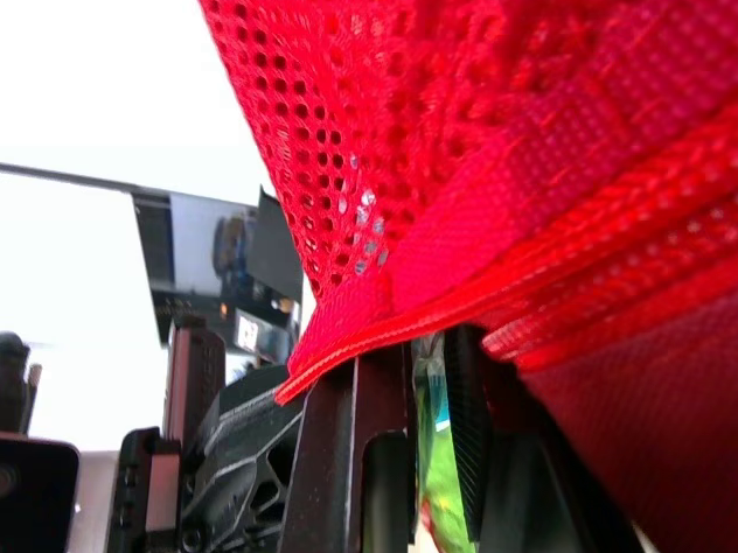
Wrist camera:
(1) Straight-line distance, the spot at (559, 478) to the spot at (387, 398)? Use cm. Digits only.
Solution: 2.3
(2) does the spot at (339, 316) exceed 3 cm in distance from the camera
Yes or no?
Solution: Yes
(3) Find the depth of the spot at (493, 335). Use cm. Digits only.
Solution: 6.1
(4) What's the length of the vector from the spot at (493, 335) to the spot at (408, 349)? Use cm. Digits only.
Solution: 1.4
